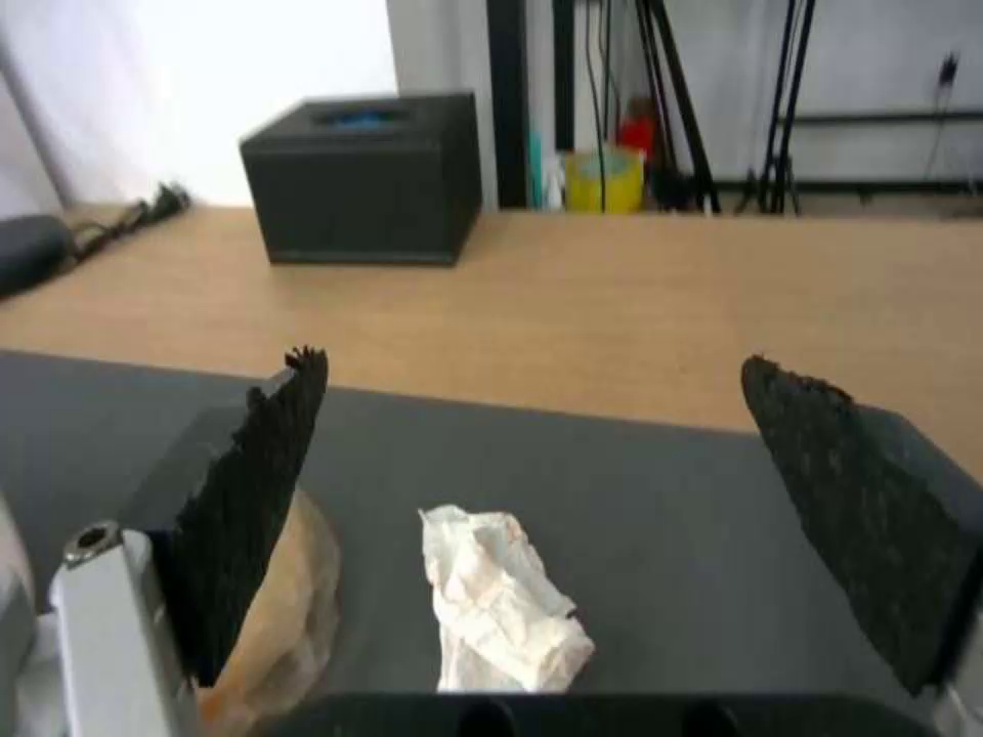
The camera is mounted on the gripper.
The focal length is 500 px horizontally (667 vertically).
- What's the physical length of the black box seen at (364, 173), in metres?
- 0.222m
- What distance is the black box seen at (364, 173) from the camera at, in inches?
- 17.4in
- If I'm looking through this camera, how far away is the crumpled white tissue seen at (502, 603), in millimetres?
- 212mm
